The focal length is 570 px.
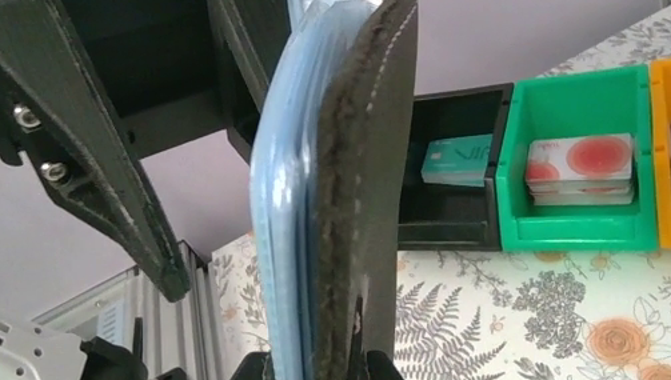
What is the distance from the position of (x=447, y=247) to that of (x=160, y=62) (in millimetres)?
421

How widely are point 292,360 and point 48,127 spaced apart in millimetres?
89

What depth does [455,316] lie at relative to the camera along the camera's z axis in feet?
1.698

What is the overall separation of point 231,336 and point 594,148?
0.407 metres

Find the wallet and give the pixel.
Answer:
(383, 160)

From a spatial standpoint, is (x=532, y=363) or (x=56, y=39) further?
(x=532, y=363)

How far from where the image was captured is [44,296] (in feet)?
2.463

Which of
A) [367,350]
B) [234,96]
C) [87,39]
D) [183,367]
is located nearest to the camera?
[367,350]

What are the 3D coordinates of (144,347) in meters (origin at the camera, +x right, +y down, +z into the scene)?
(-0.218, 0.179, 0.645)

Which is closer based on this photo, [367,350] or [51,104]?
[367,350]

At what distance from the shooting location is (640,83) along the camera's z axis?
521 millimetres

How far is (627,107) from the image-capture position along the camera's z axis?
1.808 feet

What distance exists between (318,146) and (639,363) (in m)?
0.448

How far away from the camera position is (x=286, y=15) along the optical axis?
143 millimetres

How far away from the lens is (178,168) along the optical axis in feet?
2.313

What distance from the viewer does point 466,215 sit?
0.598 metres

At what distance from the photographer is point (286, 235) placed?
6.2cm

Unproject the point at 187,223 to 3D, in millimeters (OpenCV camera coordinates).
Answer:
(-197, 44, 751)
